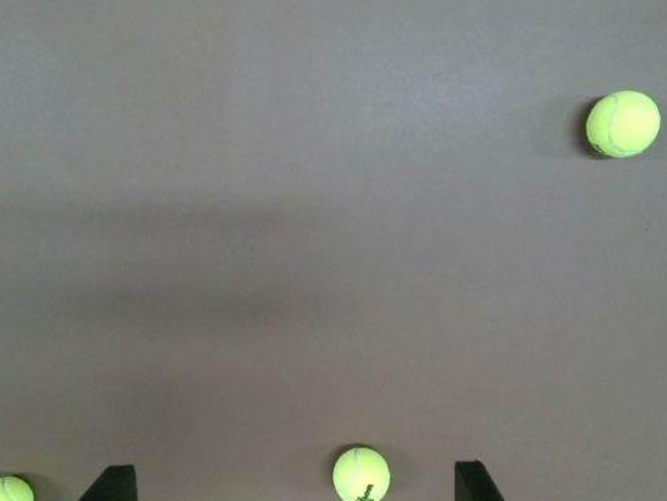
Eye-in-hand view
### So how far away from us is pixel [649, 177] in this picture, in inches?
Approximately 23.4 in.

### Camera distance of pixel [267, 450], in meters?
0.661 m or so.

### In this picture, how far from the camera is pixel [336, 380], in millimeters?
Estimated at 643 mm.

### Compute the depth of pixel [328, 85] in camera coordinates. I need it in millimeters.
Somewhere near 574 mm.

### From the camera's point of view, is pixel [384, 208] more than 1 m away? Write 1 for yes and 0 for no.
0

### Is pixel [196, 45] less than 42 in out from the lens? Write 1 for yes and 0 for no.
1

